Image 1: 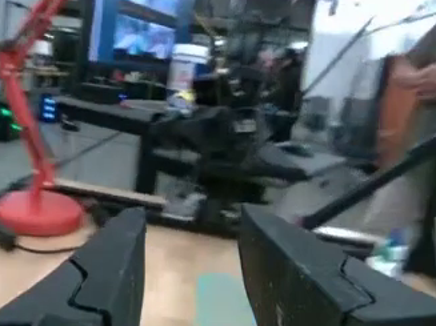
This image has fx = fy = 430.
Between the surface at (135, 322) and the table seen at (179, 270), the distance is 53 cm.
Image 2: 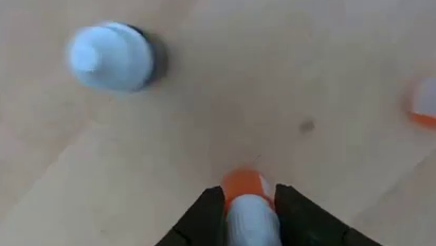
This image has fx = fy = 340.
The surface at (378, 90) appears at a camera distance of 11 cm.
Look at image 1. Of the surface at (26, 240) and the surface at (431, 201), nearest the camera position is the surface at (26, 240).
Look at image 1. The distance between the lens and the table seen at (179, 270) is 61 cm.
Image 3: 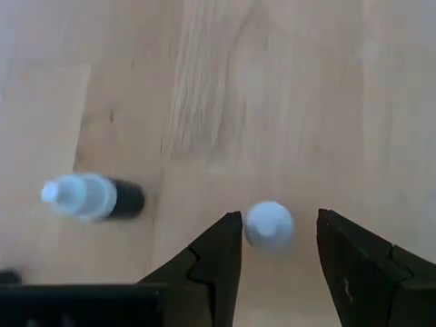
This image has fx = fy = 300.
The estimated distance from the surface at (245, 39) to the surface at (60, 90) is 10 cm.
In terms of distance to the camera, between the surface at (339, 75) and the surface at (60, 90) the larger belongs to the surface at (60, 90).
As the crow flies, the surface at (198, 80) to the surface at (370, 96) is 8 cm.
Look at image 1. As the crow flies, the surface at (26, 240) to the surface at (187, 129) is 28 cm.
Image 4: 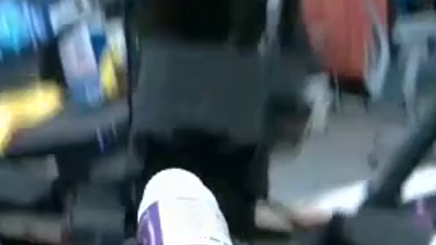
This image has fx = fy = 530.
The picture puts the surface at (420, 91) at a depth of 335 cm.
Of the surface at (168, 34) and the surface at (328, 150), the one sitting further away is the surface at (328, 150).
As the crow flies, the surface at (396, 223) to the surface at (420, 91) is 333 cm.
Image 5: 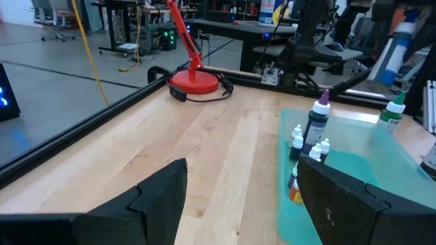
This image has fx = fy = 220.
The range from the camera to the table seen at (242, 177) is 34 cm.
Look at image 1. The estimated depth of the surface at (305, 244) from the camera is 9 cm.
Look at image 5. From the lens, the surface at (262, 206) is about 29 cm away.
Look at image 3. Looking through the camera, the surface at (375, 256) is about 6 cm away.
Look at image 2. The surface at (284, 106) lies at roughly 11 cm from the camera.
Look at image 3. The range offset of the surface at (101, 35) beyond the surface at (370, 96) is 4 cm.
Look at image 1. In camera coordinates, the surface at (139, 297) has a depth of 9 cm.
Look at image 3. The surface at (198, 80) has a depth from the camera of 15 cm.
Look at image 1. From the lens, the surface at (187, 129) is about 60 cm away.
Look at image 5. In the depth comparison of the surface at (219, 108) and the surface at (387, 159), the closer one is the surface at (387, 159).
